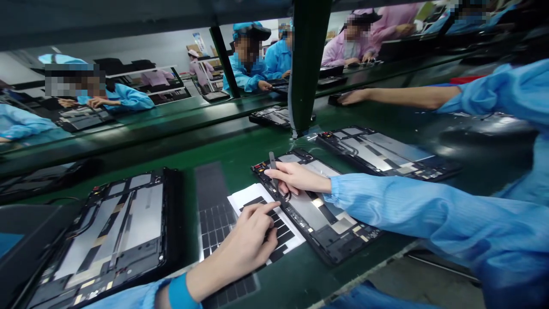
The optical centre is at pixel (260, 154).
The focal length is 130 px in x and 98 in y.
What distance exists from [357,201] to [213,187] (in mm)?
278

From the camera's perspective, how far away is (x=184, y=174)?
363 mm

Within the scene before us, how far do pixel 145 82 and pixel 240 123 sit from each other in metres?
4.033

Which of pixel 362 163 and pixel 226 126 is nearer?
pixel 362 163

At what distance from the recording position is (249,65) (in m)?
0.937

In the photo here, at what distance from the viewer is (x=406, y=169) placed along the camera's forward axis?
264mm

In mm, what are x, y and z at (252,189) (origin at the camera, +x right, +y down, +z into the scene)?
(-18, 102, 296)

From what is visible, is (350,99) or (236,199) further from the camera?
(350,99)

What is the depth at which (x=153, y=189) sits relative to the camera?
0.902 ft

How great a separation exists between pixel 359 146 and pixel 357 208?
0.227 meters

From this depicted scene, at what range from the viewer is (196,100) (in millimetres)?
2409

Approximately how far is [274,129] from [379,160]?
342 mm

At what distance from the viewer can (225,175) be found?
13.59 inches

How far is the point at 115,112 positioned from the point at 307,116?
4.027 ft

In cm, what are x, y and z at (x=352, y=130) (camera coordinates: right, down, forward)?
(27.0, -9.3, 39.0)

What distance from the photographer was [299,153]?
34.0 centimetres

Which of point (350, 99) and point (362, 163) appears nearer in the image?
point (362, 163)

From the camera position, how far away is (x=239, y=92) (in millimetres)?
880

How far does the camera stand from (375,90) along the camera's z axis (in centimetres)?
47.1

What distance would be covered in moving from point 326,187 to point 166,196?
0.960 ft

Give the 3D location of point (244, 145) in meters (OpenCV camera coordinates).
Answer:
(-0.053, -0.045, 0.463)
